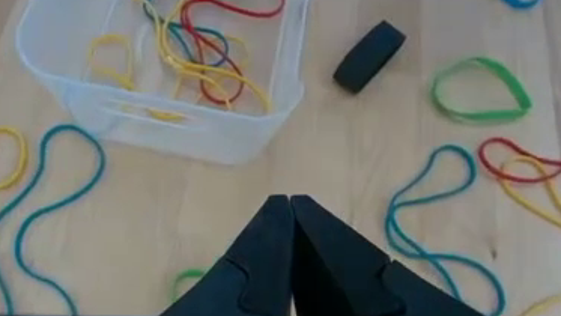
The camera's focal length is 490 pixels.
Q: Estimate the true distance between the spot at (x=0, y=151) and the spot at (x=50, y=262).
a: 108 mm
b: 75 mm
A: b
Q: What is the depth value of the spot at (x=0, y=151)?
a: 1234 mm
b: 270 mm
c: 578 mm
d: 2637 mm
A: b
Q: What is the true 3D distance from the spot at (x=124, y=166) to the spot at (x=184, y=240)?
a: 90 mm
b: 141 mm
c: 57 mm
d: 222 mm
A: c
